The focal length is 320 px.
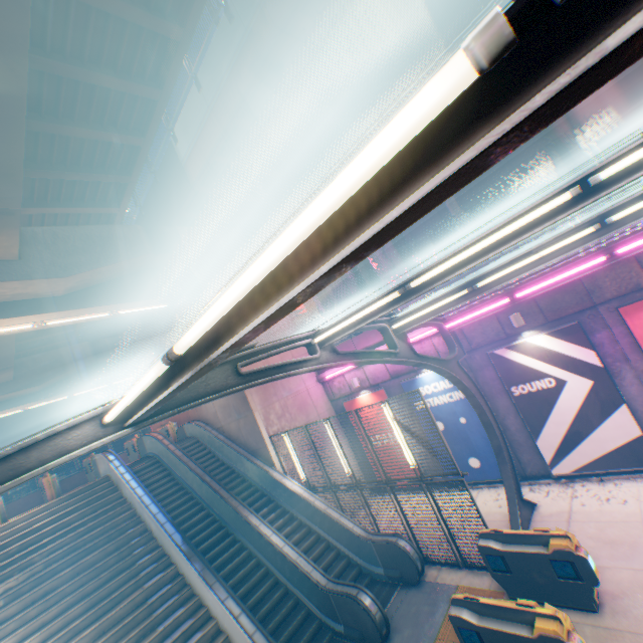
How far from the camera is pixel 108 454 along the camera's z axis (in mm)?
13398

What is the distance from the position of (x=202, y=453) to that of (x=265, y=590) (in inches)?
279

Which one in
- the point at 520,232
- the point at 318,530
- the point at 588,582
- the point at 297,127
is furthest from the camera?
the point at 297,127

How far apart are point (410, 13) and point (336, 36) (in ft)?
7.77

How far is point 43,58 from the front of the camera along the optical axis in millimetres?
7145

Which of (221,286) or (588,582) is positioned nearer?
(588,582)

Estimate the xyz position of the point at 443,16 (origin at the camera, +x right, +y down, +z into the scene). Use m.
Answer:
(3.56, -8.90, 9.38)

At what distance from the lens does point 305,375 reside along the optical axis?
16016 millimetres

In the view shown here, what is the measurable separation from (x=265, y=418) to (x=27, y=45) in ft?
40.5

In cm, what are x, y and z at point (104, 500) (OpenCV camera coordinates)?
(-796, 659, 1182)

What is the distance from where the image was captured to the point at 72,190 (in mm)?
11195

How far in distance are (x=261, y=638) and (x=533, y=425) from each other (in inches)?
378

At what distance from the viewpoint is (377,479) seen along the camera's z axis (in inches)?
393

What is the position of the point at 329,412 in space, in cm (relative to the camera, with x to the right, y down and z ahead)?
(38, 453, 1600)

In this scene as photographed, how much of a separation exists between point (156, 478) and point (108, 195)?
1148 cm

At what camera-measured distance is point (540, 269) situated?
31.6 feet

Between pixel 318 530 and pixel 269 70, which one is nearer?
pixel 269 70

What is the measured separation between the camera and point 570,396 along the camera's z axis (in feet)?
31.5

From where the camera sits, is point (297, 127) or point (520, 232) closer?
point (520, 232)

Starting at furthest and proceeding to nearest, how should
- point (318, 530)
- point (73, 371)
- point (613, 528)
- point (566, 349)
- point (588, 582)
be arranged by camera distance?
point (73, 371)
point (318, 530)
point (566, 349)
point (613, 528)
point (588, 582)

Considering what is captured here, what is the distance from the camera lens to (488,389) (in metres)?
11.2

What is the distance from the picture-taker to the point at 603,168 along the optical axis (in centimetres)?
343

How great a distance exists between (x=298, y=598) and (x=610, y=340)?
11387 millimetres
